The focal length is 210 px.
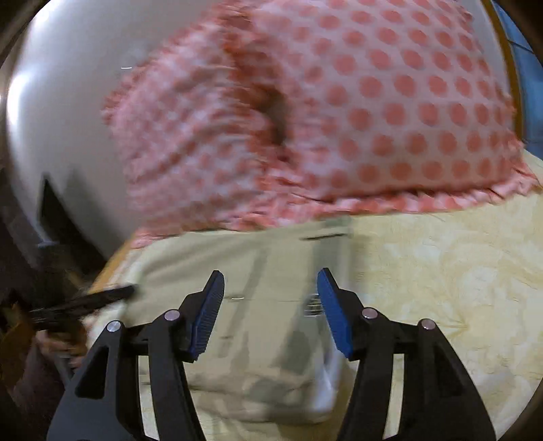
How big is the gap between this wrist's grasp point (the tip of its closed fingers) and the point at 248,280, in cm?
10.8

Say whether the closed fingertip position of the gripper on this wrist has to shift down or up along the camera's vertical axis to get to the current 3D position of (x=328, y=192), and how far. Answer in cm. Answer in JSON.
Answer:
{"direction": "up", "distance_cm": 7.7}

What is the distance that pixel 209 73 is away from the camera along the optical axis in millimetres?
294

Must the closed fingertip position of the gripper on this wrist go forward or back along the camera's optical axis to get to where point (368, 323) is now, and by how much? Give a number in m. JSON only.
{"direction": "back", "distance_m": 0.061}

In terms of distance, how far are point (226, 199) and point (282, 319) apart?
246 millimetres

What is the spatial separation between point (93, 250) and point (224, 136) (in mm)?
918

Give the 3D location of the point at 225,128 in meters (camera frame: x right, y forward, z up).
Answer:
(-0.079, 0.331, 0.159)

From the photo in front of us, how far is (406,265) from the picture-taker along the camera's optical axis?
18.1 centimetres

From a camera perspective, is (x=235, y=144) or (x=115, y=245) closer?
(x=235, y=144)

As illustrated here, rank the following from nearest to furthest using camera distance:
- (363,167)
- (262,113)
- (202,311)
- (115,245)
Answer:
(202,311), (363,167), (262,113), (115,245)

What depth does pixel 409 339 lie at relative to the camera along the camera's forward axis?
0.059 meters

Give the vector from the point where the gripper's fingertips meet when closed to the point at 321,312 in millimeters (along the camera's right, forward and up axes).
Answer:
(42, 35, -42)

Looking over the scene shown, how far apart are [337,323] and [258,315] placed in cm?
12.5

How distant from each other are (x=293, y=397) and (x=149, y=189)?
0.475m

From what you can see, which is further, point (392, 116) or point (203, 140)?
point (203, 140)

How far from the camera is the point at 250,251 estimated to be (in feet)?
0.855

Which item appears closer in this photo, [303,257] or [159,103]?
[303,257]

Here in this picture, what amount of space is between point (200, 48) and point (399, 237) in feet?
1.467

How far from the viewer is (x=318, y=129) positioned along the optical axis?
0.862ft

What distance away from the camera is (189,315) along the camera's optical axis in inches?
3.02

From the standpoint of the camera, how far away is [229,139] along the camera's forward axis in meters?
0.339

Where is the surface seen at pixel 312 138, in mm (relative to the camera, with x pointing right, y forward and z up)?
(58, 279, 117)

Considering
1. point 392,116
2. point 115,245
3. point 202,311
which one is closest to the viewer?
point 202,311

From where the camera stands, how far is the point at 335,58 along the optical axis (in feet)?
0.633

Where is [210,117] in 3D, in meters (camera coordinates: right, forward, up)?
(-0.106, 0.321, 0.180)

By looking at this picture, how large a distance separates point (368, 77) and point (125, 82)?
0.588 metres

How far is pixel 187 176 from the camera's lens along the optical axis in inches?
14.74
